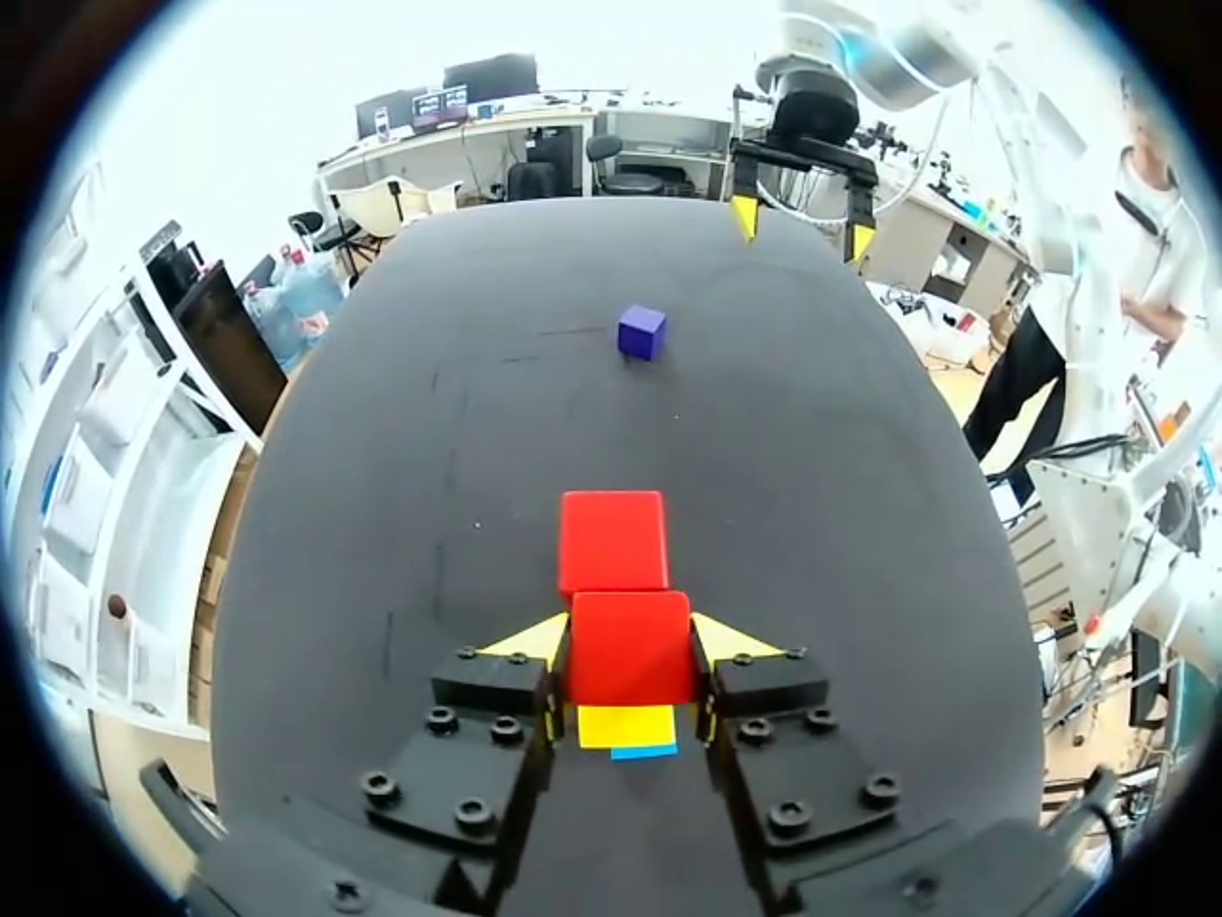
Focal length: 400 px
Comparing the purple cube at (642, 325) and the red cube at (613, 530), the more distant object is the purple cube.
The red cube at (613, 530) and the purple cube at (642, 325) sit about two hundred twenty-nine millimetres from each other.
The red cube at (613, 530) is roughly thirty millimetres across.
